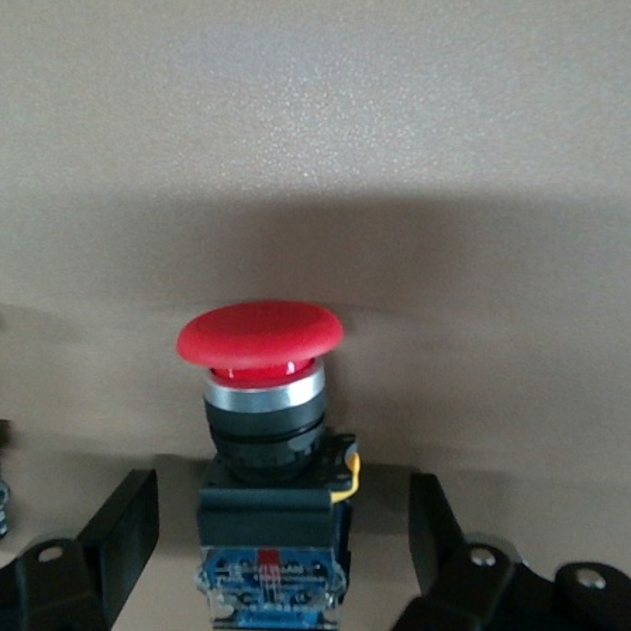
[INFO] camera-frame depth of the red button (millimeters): 124
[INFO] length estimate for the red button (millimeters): 38
